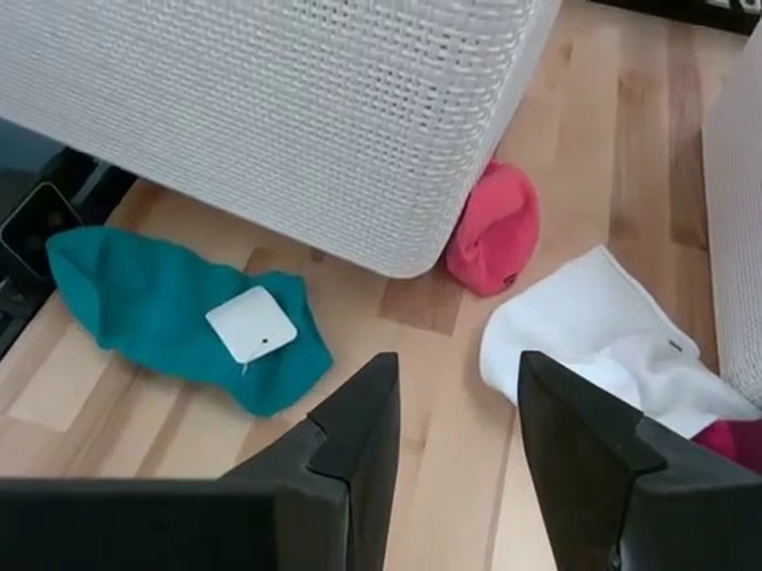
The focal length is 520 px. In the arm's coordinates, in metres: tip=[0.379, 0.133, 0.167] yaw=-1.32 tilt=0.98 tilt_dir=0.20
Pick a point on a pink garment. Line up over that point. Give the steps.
Pink garment: at (496, 230)
Going straight down, the gripper lands at: (405, 528)
Gap right in the picture: about 0.053 m
Gap up in the picture: about 0.162 m
Picture right, in the arm's axes = (cos(yaw), sin(yaw)) = (cos(-1.32), sin(-1.32)) = (0.248, -0.969)
Picture up, in the arm's axes = (-sin(yaw), cos(yaw)) = (0.969, 0.248)
Move = gap right * picture right + gap up * picture up = 0.053 * (0.248, -0.969) + 0.162 * (0.969, 0.248) = (0.170, -0.011) m
Target = tip + move = (0.379, 0.133) + (0.170, -0.011) = (0.549, 0.122) m
Distance to move = sqrt(0.170^2 + (-0.011)^2) = 0.170 m
Lined up before moving (within 0.02 m)? 0.170 >= 0.02, so no
